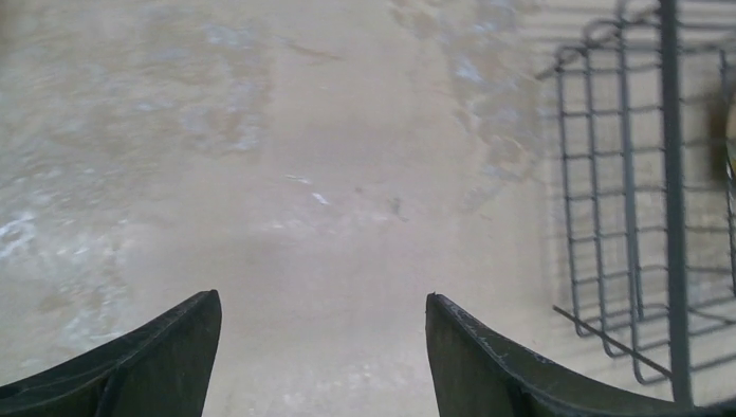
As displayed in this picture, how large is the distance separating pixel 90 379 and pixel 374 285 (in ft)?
0.766

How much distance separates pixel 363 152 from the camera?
298mm

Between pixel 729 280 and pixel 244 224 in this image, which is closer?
pixel 244 224

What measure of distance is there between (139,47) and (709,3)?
45.8 cm

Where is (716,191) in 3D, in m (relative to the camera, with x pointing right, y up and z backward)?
(0.308, 0.015, -0.417)

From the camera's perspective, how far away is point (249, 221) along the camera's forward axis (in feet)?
0.890

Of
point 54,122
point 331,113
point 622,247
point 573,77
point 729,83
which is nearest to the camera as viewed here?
point 54,122

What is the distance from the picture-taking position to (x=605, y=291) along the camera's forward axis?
0.375m

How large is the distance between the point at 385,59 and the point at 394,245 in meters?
0.122

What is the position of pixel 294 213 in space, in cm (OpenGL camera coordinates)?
(-4.6, -0.3, -28.2)

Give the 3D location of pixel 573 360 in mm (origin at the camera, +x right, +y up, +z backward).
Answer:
(163, -121, -365)

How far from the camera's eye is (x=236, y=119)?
0.268 meters

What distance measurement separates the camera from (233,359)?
0.268m

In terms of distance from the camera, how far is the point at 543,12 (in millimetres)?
348

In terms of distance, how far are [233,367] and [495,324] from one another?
0.189 m

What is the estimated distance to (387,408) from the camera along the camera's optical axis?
30.6cm

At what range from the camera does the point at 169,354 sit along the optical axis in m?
0.101

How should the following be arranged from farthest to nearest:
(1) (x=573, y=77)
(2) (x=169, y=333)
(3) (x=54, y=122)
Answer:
1. (1) (x=573, y=77)
2. (3) (x=54, y=122)
3. (2) (x=169, y=333)

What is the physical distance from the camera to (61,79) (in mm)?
235

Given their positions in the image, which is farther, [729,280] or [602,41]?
[729,280]

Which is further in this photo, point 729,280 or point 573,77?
point 729,280

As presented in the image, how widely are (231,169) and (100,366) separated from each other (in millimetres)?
195

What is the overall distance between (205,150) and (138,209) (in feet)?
0.164
